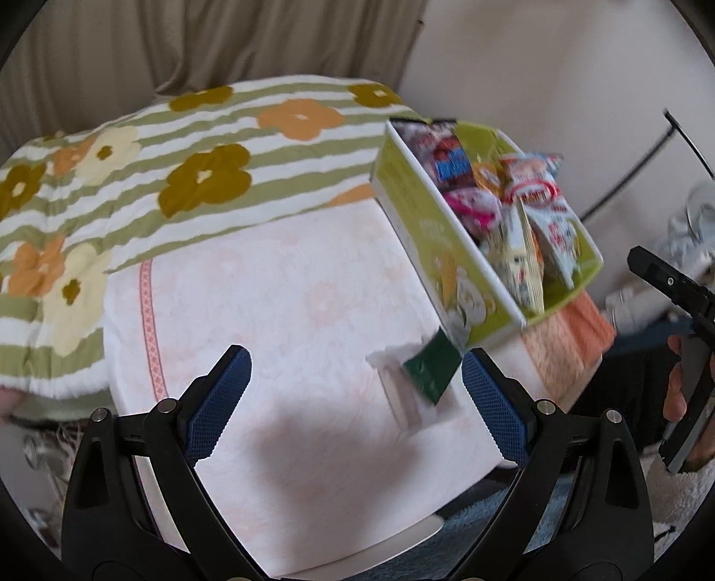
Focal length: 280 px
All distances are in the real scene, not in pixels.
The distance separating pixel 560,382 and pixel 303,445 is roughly 335 millimeters.
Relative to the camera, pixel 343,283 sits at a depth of 303 millimeters.
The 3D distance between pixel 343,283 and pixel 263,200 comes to 352 millimeters.
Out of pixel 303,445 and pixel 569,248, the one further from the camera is pixel 569,248.
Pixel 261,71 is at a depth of 836 millimeters.
